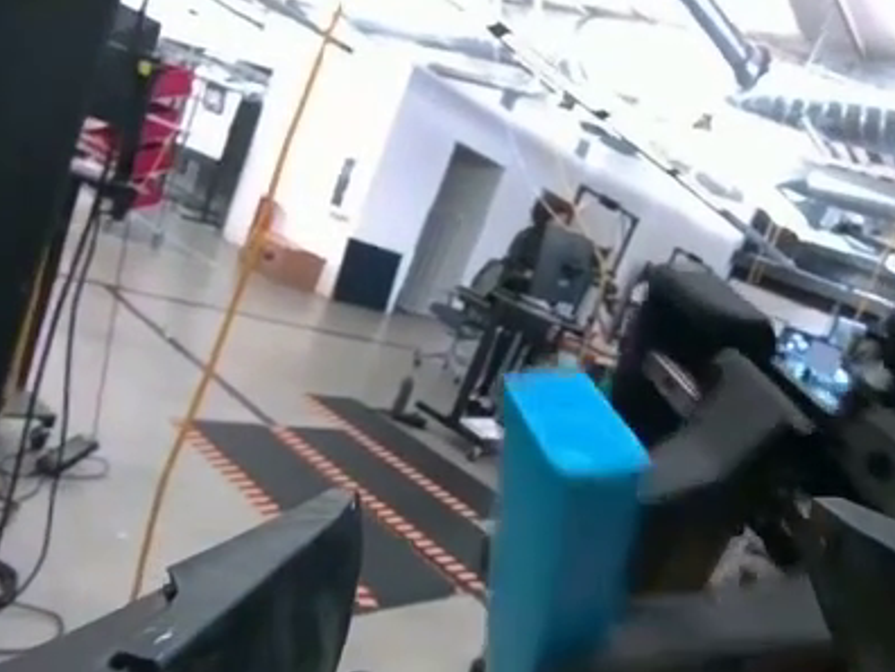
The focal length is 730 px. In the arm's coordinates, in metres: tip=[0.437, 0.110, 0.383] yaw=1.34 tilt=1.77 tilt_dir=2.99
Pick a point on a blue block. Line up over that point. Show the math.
Blue block: at (575, 455)
Going straight down, the gripper lands at: (595, 535)
Gap right in the picture ≈ -0.008 m
Gap up in the picture ≈ -0.005 m (measured parallel to the ground, though from here the point appears above the landing spot)
Picture right, in the arm's axes = (cos(yaw), sin(yaw)) = (cos(1.34), sin(1.34)) = (0.229, 0.973)
Picture up, in the arm's axes = (-sin(yaw), cos(yaw)) = (-0.973, 0.229)
Move = gap right * picture right + gap up * picture up = -0.008 * (0.229, 0.973) + (-0.005) * (-0.973, 0.229) = (0.003, -0.009) m
Goal = tip + move = (0.437, 0.110) + (0.003, -0.009) = (0.440, 0.101) m
Distance to move = sqrt(0.003^2 + (-0.009)^2) = 0.009 m
Lined up before the move (within 0.02 m)? 0.009 < 0.02, so yes
